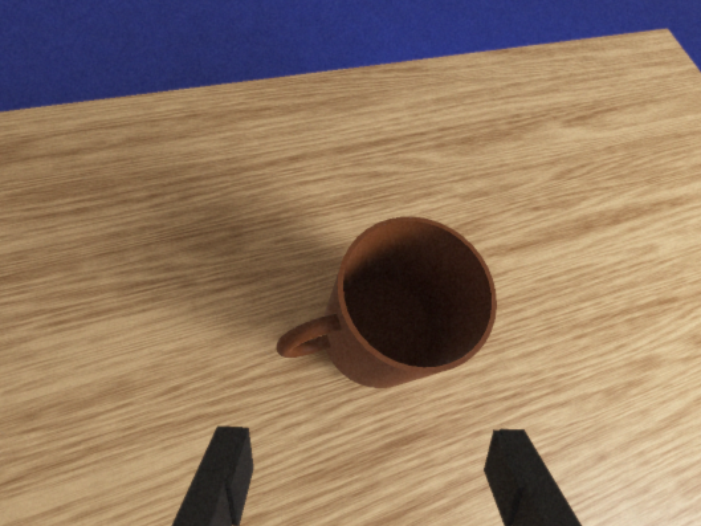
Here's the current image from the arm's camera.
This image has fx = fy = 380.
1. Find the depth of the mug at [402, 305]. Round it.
approximately 0.31 m
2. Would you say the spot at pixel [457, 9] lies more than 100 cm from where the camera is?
yep
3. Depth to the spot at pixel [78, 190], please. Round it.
approximately 0.31 m
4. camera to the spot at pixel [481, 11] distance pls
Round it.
approximately 1.63 m
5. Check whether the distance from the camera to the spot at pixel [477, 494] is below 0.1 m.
nope
